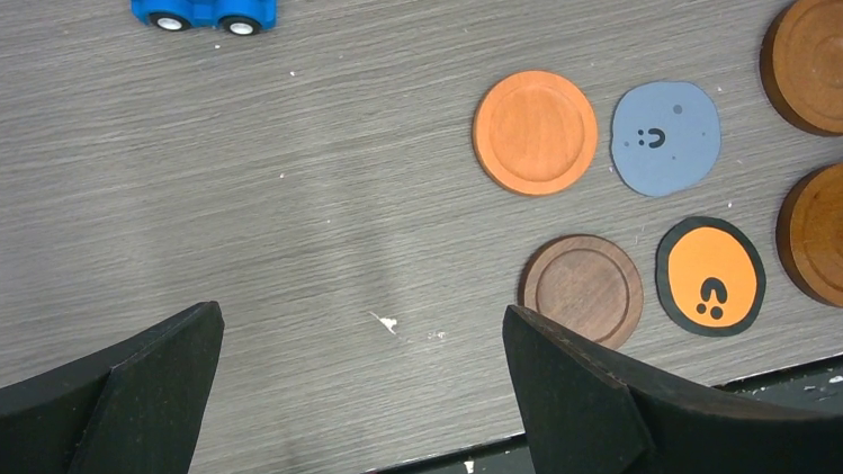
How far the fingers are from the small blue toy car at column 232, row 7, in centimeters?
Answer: ~25.5 centimeters
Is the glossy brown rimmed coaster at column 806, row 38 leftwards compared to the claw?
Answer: nope
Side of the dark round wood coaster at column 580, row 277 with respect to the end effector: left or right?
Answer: right
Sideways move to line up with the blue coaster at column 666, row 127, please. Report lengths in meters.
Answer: 0.222 meters right
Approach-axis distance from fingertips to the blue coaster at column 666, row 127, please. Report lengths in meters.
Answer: ~0.216 meters
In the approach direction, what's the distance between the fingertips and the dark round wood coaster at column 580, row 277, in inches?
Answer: ~5.0 inches
